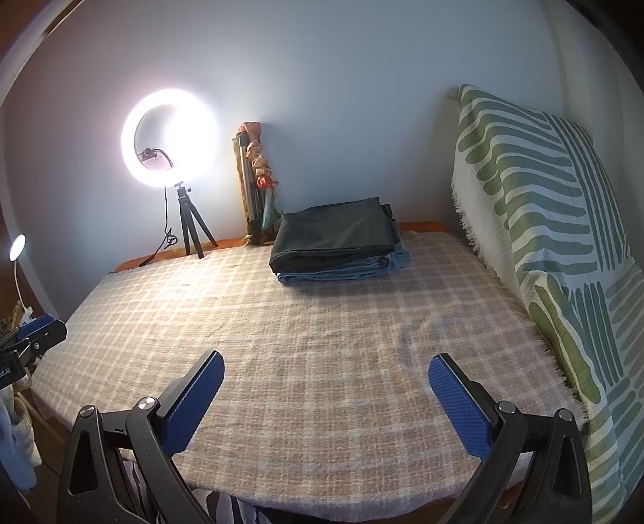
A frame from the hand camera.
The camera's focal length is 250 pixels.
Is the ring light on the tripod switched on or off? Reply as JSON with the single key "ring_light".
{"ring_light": "on"}
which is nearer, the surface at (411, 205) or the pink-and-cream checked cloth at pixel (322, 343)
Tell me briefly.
Closer: the pink-and-cream checked cloth at pixel (322, 343)
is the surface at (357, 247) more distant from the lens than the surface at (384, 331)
yes
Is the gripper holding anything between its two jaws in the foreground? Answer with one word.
No
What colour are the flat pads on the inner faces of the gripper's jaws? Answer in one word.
Blue
